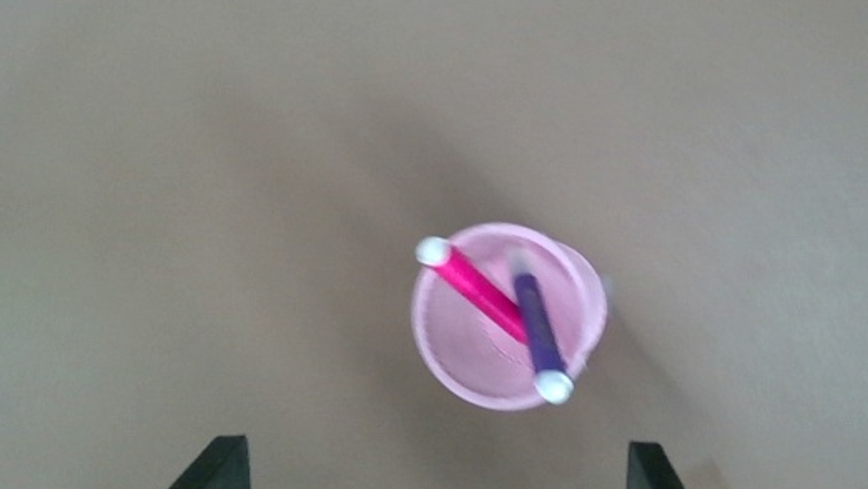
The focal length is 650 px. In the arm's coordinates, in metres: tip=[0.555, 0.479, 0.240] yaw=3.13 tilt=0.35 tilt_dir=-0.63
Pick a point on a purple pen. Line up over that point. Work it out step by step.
Purple pen: at (554, 383)
Spot straight below the gripper: (540, 375)
Error right in the picture ≈ 0.006 m
Error up in the picture ≈ -0.003 m
Picture right, in the arm's axes = (cos(yaw), sin(yaw)) = (cos(3.13), sin(3.13)) = (-1.000, 0.012)
Picture up, in the arm's axes = (-sin(yaw), cos(yaw)) = (-0.012, -1.000)
Move = error right * picture right + error up * picture up = 0.006 * (-1.000, 0.012) + (-0.003) * (-0.012, -1.000) = (-0.006, 0.003) m
Target = tip + move = (0.555, 0.479) + (-0.006, 0.003) = (0.549, 0.482) m
Length of the move = sqrt((-0.006)^2 + 0.003^2) = 0.007 m
Lined up before moving (within 0.02 m)? 0.007 < 0.02, so yes
